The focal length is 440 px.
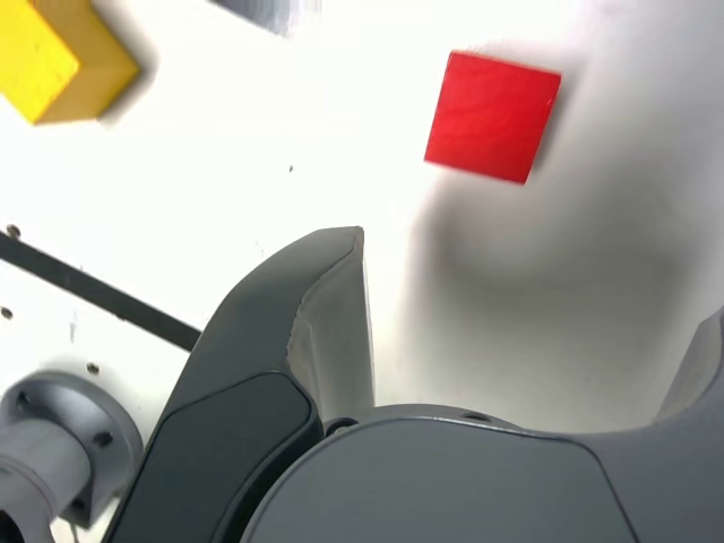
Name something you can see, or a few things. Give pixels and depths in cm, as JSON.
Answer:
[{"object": "yellow cube", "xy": [63, 62], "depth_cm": 17.9}, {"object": "red cube", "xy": [494, 114], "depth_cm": 16.1}, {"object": "narrow black strip", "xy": [102, 295], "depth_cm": 27.3}]

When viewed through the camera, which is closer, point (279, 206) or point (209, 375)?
point (209, 375)

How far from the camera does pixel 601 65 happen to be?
0.180 metres

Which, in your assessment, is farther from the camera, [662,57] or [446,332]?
[446,332]

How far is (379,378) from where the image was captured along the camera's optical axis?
259mm

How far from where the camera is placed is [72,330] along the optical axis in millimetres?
288

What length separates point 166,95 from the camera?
8.54 inches

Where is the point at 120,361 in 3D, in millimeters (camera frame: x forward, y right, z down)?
(292, -158, 59)

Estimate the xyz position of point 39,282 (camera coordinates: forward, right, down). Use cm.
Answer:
(27.8, -20.3, 0.6)

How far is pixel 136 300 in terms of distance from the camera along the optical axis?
269mm

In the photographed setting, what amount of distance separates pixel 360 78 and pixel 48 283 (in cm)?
23.2

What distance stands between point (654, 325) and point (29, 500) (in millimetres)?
363

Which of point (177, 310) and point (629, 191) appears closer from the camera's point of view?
point (629, 191)

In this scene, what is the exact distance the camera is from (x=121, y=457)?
1.012 feet

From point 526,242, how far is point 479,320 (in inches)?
1.91

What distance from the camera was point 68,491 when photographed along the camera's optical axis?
11.24 inches

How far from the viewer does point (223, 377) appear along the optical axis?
0.245 feet
